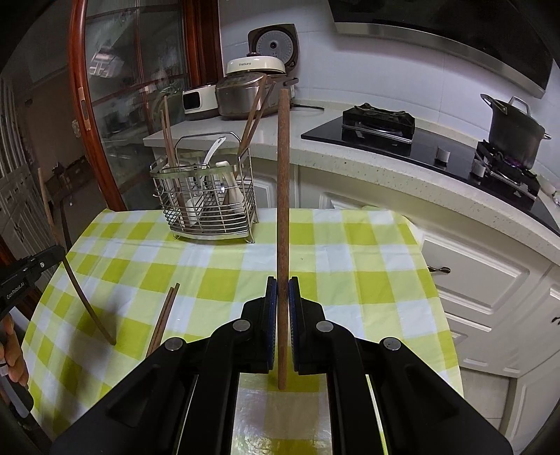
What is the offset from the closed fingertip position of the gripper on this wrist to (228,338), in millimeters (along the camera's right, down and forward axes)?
(-20, 1, -62)

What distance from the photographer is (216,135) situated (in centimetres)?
59.4

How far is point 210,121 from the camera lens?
810mm

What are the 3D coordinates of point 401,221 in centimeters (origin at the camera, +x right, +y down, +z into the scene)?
(24.4, -2.0, 39.2)

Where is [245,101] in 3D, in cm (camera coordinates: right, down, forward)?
(-13.0, -47.5, 68.1)

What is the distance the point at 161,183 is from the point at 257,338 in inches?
11.70

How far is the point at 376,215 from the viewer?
0.410 metres

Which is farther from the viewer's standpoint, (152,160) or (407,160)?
(152,160)

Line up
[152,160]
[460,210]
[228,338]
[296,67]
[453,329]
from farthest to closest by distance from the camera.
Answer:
[152,160] > [296,67] > [453,329] > [460,210] > [228,338]

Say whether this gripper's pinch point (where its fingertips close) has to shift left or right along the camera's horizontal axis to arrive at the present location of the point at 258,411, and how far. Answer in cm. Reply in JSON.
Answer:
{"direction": "left", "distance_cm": 2.6}

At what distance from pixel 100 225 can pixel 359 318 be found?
2.089ft

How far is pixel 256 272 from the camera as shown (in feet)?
1.047

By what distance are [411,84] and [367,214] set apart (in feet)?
2.283

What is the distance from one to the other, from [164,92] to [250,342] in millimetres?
1324

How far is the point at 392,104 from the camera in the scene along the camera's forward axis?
2.338 feet

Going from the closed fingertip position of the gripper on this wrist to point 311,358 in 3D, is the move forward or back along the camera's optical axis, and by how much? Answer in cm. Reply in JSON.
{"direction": "back", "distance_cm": 6.4}

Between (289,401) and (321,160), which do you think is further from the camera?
(321,160)

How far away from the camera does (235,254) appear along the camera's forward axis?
349 mm

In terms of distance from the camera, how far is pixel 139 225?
1.389 feet

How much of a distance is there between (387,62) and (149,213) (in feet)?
3.310

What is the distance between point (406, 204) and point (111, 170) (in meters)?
1.211

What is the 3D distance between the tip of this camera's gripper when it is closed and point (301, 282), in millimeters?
180

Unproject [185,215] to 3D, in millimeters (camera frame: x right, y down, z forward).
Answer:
(-157, -26, 327)

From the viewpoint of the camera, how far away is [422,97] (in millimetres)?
615

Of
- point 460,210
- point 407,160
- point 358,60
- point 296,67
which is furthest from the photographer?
point 296,67

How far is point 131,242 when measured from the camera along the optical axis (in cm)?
38.1

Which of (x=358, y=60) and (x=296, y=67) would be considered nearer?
(x=358, y=60)
